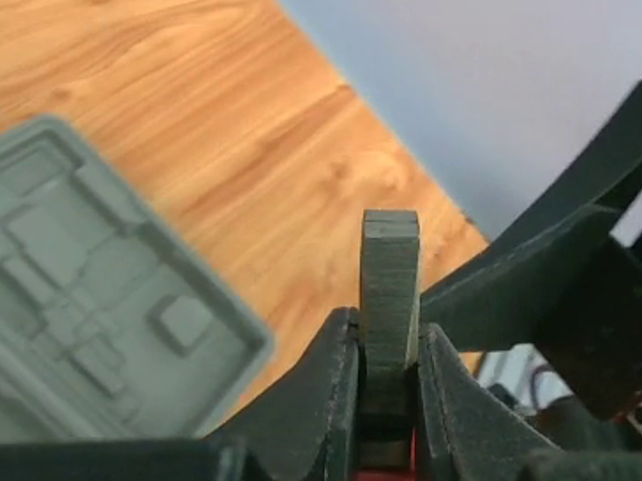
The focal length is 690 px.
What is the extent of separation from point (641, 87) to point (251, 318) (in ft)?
0.977

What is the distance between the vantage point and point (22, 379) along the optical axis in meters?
0.351

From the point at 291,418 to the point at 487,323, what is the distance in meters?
0.134

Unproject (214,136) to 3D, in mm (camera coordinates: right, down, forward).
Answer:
(-80, -79, 536)

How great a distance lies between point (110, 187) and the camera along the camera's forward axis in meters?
0.432

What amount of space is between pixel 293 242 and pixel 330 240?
0.038 metres

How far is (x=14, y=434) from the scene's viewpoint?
13.94 inches

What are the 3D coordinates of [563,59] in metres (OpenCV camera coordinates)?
(0.224, -0.168, 0.616)

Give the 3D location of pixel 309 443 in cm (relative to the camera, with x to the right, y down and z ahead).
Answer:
(-0.1, 2.3, 8.0)

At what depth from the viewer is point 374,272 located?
0.109m

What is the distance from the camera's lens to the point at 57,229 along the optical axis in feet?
1.320

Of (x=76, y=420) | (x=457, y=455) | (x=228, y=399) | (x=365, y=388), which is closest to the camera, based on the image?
(x=457, y=455)

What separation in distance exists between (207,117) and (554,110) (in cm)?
33.0

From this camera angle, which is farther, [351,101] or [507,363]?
[351,101]

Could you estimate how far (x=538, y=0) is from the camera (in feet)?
1.970

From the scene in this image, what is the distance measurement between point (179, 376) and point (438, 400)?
345 millimetres

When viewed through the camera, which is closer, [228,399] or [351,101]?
[228,399]

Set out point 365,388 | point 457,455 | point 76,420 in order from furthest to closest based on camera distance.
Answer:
1. point 76,420
2. point 365,388
3. point 457,455

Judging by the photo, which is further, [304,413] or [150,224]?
[150,224]

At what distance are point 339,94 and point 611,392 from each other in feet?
1.593

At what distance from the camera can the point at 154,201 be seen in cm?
47.6

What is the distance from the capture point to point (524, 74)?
2.107 ft

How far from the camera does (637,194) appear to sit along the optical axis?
0.670ft
